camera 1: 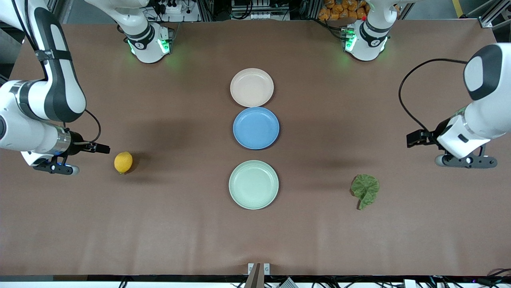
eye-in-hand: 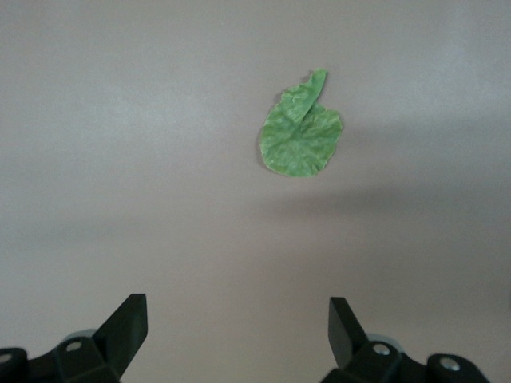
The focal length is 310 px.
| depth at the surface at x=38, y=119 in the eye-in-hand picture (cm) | 43.2 |
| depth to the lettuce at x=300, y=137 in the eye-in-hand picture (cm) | 42.7 |
